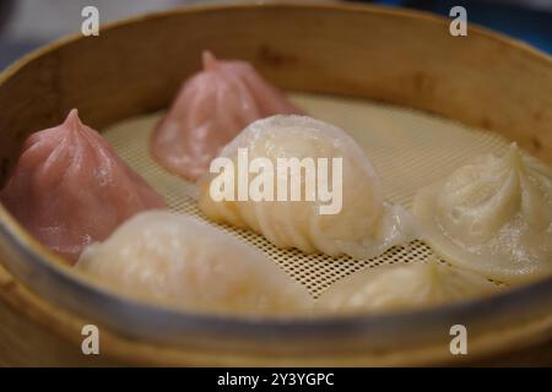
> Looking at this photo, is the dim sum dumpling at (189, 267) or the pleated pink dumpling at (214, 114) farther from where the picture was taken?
the pleated pink dumpling
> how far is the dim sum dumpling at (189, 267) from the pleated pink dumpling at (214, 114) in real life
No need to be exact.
4 in
